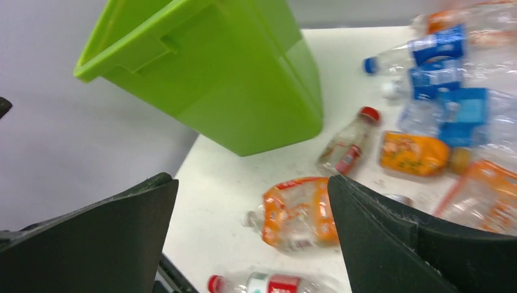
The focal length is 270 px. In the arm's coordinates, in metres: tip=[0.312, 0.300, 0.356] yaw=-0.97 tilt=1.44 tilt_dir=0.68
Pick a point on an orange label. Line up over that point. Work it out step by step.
Orange label: at (413, 154)
Going straight down, the gripper lands at: (378, 258)
Gap right in the image ≈ 0.092 m
Gap up in the image ≈ 0.130 m
Image right, in the arm's axes = (cos(yaw), sin(yaw)) = (cos(-0.97), sin(-0.97)) = (0.565, -0.825)
Image up, in the arm's axes = (-sin(yaw), cos(yaw)) = (0.825, 0.565)
Move = gap right × image right + gap up × image up = 0.092 × (0.565, -0.825) + 0.130 × (0.825, 0.565) = (0.159, -0.002) m
Target = tip + move = (0.312, 0.300) + (0.159, -0.002) = (0.471, 0.298) m
Distance to move = √(0.159² + (-0.002)²) = 0.159 m
Lined up before moving (within 0.02 m)? 0.159 ≥ 0.02, so no
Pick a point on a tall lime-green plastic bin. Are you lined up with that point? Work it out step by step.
Tall lime-green plastic bin: at (210, 57)
Going straight down, the gripper lands at: (378, 258)
Gap right in the image ≈ -0.105 m
Gap up in the image ≈ 0.224 m
Image right, in the arm's axes = (cos(yaw), sin(yaw)) = (cos(-0.97), sin(-0.97)) = (0.565, -0.825)
Image up, in the arm's axes = (-sin(yaw), cos(yaw)) = (0.825, 0.565)
Move = gap right × image right + gap up × image up = -0.105 × (0.565, -0.825) + 0.224 × (0.825, 0.565) = (0.125, 0.213) m
Target = tip + move = (0.312, 0.300) + (0.125, 0.213) = (0.437, 0.513) m
Distance to move = √(0.125² + 0.213²) = 0.247 m
Lined up (within 0.02 m)? 0.247 ≥ 0.02, so no
